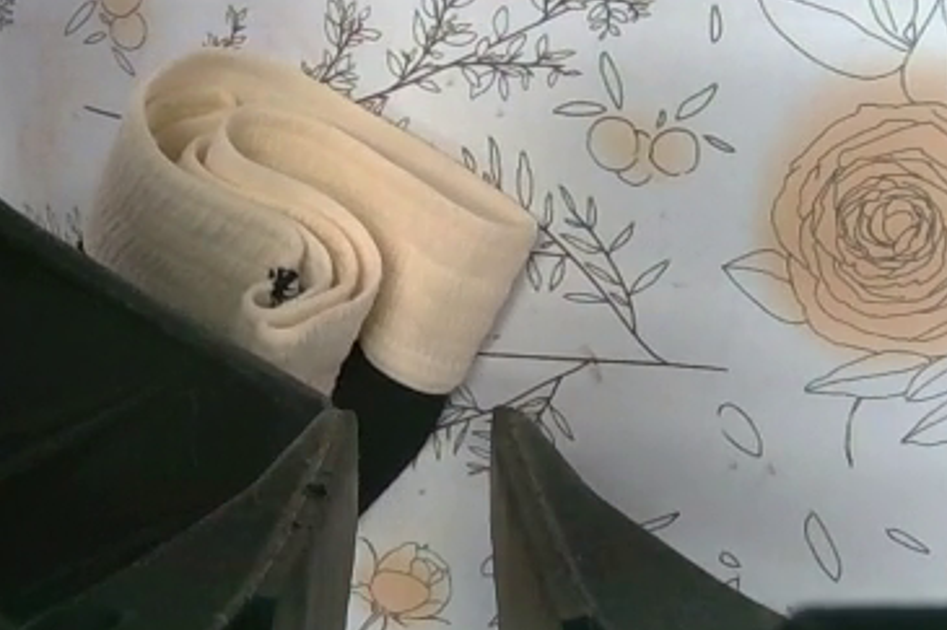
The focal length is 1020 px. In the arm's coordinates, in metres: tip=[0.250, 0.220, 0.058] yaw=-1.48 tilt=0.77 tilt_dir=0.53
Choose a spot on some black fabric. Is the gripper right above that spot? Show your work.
Black fabric: pixel (398, 416)
Spot straight below the gripper: (517, 364)
Error right in the picture ≈ -0.021 m
Error up in the picture ≈ -0.011 m
Picture right, in the arm's axes = (cos(yaw), sin(yaw)) = (cos(-1.48), sin(-1.48)) = (0.091, -0.996)
Picture up, in the arm's axes = (-sin(yaw), cos(yaw)) = (0.996, 0.091)
Move = error right * picture right + error up * picture up = -0.021 * (0.091, -0.996) + (-0.011) * (0.996, 0.091) = (-0.013, 0.020) m
New position = tip + move = (0.250, 0.220) + (-0.013, 0.020) = (0.237, 0.240) m
Distance to move = sqrt((-0.013)^2 + 0.020^2) = 0.024 m
Lined up (within 0.02 m)? 0.024 >= 0.02, so no
